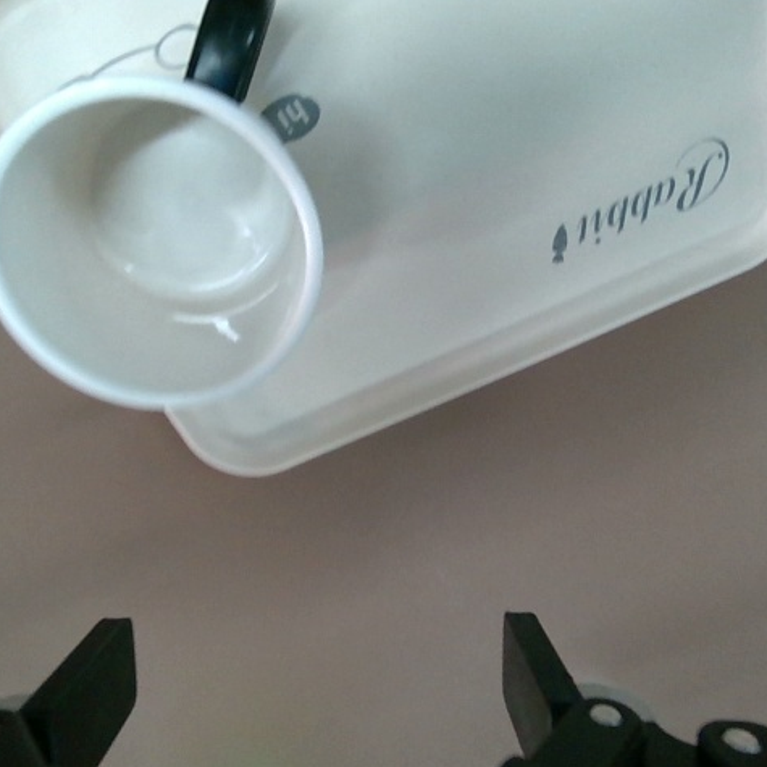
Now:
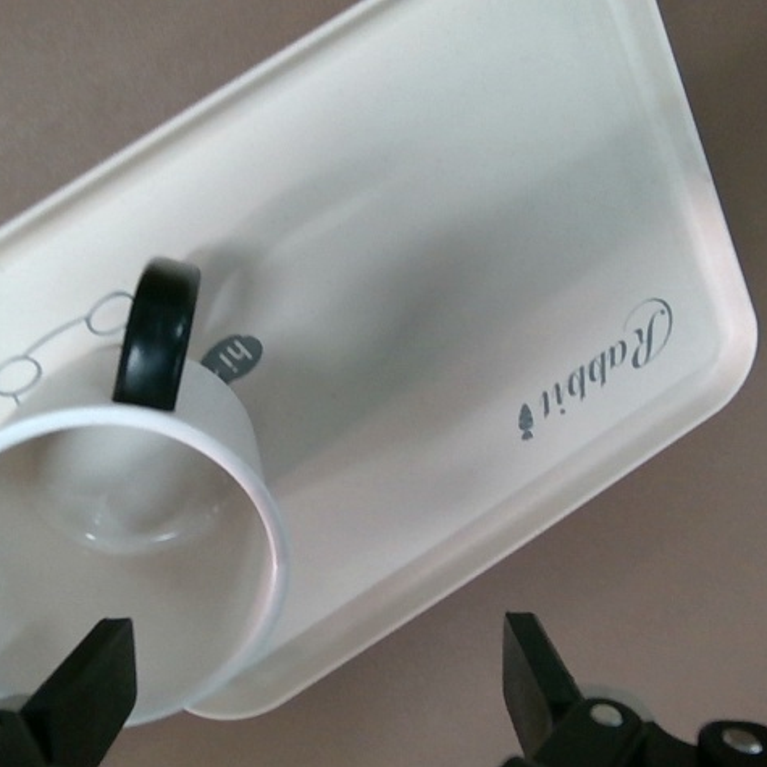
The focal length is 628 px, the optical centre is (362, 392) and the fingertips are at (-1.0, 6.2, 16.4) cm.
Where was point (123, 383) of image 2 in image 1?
[193, 70]
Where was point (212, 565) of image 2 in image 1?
[242, 309]
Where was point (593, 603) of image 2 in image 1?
[587, 442]
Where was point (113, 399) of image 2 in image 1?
[184, 78]
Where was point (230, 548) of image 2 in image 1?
[262, 296]
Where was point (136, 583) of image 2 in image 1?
[169, 315]
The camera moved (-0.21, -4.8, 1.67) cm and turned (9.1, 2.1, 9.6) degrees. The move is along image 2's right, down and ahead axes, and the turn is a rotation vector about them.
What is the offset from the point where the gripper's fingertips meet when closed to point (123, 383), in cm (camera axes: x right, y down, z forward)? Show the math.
In image 1: (193, 70)
Lens distortion: small
Without the rotation = (193, 70) rotated by (-9.1, -2.1, -9.6) degrees = (138, 216)
Parallax in y = 216 − 383 = -167 px
Pixels from centre = 216 − 392 = -176 px
Depth = (focal length × move down − pixels from centre × move ahead) ÷ parallax = (628 × (-4.8) − (-176) × 1.67) ÷ (-167) = (-3014.4 − (-293.92)) ÷ (-167) = -2720.48 ÷ (-167) = 16.3 cm
Right of the camera = (x − centre x) × depth ÷ focal length = (123 − 362) × 16.3 ÷ 628 = -6.2 cm
Down from the camera = (y − centre y) × depth ÷ focal length = (383 − 392) × 16.3 ÷ 628 = -0.2 cm
From the fingertips = (right, down, depth) − fingertips = (-6.2, -0.2, 16.3) − (-1.0, 6.2, 16.4) = (-5.2, -6.4, -0.1) cm
Between the fingers? no
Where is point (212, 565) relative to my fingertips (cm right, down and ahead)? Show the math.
In image 1: (242, 309)
Lens distortion: small
Without the rotation = (242, 309) rotated by (-9.1, -2.1, -9.6) degrees = (215, 432)
Parallax in y = 432 − 565 = -133 px
Pixels from centre = 432 − 392 = 40 px
Depth = (focal length × move down − pixels from centre × move ahead) ÷ parallax = (628 × (-4.8) − 40 × 1.67) ÷ (-133) = (-3014.4 − 66.8) ÷ (-133) = -3081.2 ÷ (-133) = 23.2 cm
Right of the camera = (x − centre x) × depth ÷ focal length = (212 − 362) × 23.2 ÷ 628 = -5.5 cm
Down from the camera = (y − centre y) × depth ÷ focal length = (565 − 392) × 23.2 ÷ 628 = 6.4 cm
From the fingertips = (right, down, depth) − fingertips = (-5.5, 6.4, 23.2) − (-1.0, 6.2, 16.4) = (-4.5, 0.2, 6.8) cm
Between the fingers? no
